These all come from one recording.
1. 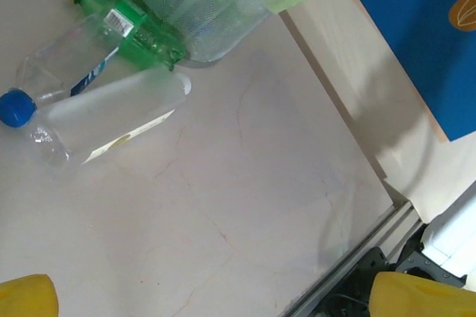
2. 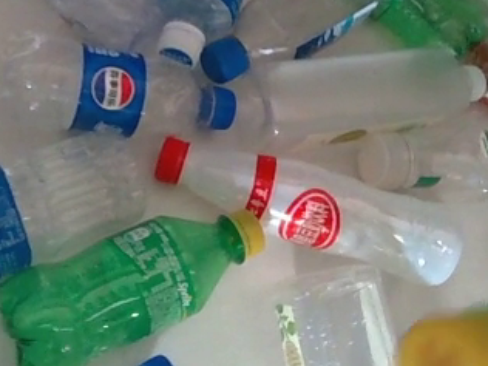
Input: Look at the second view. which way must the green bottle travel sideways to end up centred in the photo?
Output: Right.
